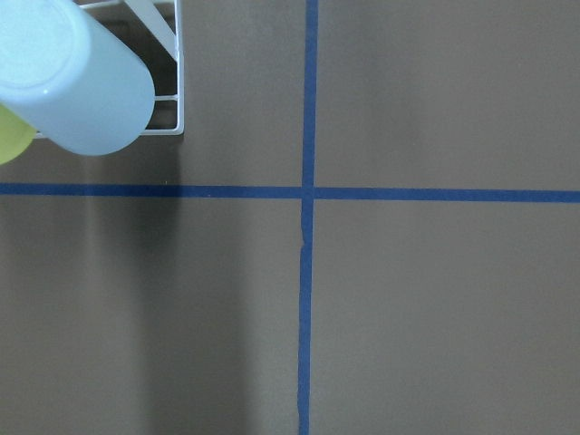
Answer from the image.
From the look of it, the point at x=163, y=286 is 0.347 meters from the camera.
From the viewpoint of this photo, the point at x=371, y=294 is 0.345 meters away.
The depth of the point at x=143, y=321 is 0.348 meters.
From the lens, the point at x=271, y=111 is about 0.344 meters away.
The z-distance from the camera to the point at x=427, y=47 is 0.342 meters.
The distance of the point at x=515, y=137 from the point at x=437, y=152 is about 0.065 meters.
The point at x=515, y=137 sits 0.342 meters from the camera.
